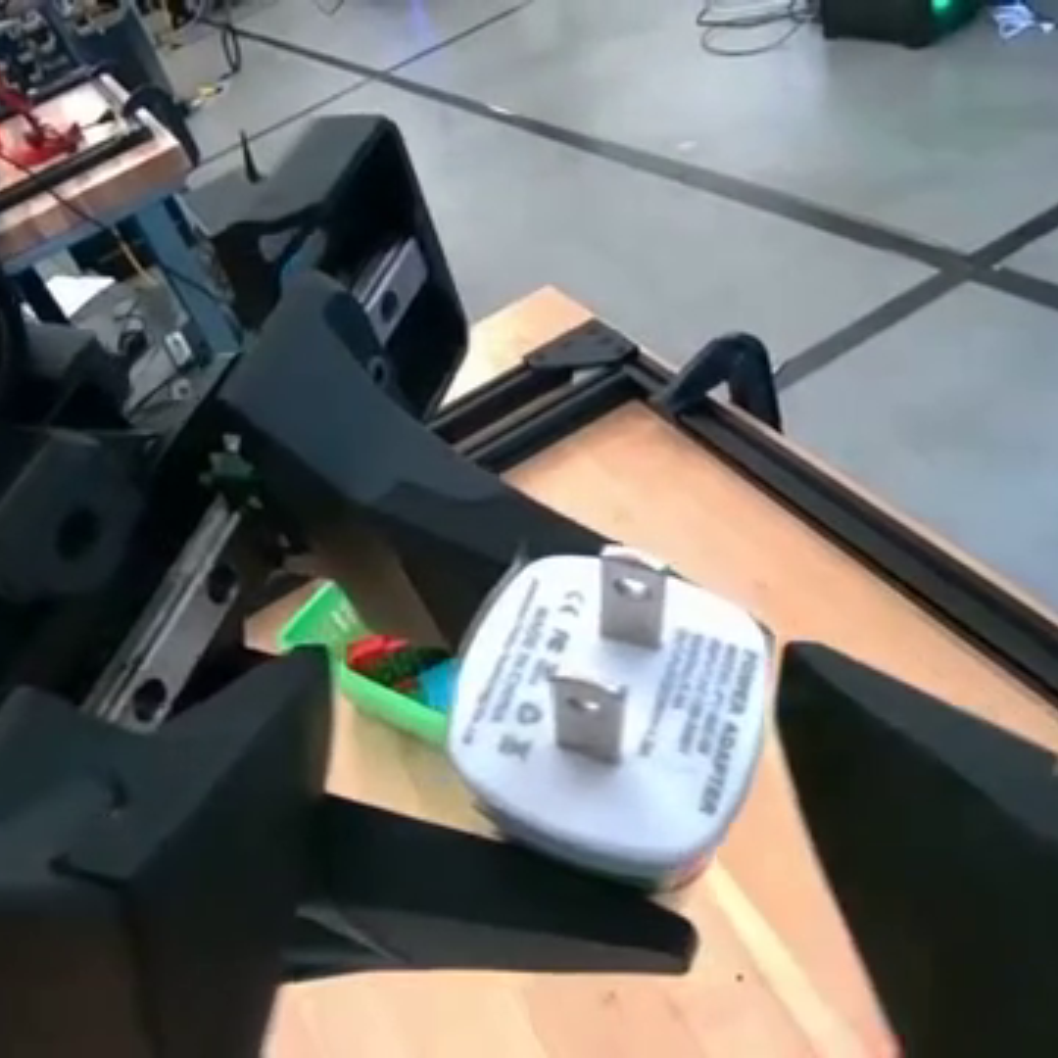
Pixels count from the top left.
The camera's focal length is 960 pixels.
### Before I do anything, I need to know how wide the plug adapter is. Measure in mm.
31 mm

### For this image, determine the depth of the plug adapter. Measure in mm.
92 mm

